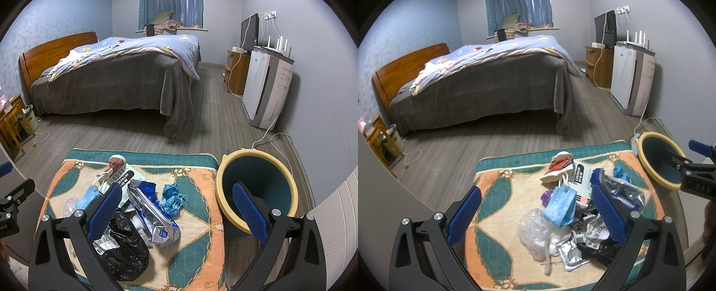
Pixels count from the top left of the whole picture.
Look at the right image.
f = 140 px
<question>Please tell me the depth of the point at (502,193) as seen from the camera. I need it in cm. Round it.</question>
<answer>34 cm</answer>
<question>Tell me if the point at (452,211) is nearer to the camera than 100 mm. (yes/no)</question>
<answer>Yes</answer>
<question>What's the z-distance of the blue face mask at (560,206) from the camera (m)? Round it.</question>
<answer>0.25 m</answer>
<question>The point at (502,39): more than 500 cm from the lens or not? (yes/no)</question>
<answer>No</answer>
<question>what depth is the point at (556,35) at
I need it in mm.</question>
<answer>2279 mm</answer>
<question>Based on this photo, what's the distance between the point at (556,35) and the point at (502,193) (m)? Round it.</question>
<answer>3.28 m</answer>
